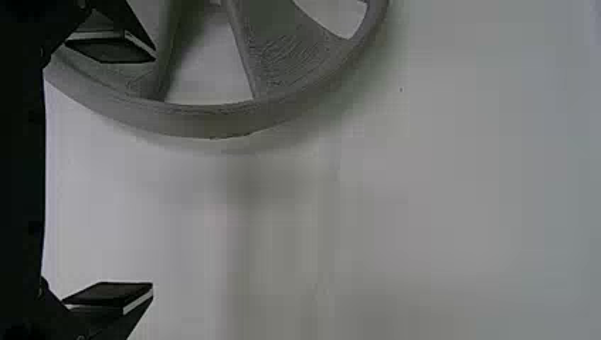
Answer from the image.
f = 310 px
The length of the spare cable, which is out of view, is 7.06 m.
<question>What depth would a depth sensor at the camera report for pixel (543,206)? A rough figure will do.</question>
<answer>269 millimetres</answer>
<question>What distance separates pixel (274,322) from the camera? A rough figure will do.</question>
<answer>221 millimetres</answer>
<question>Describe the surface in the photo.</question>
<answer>It is a plain, smooth, pale grey or white surface.</answer>
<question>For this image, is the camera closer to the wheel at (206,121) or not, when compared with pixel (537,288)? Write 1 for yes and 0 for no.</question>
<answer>1</answer>
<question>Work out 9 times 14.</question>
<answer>126</answer>
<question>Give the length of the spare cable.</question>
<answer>7.06 m</answer>
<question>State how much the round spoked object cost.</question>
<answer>I can't tell its price from a photo.</answer>
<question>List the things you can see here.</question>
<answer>There is a grey spoked wheel, partly out of frame, and the two dark jaws of a gripper on a pale surface.</answer>
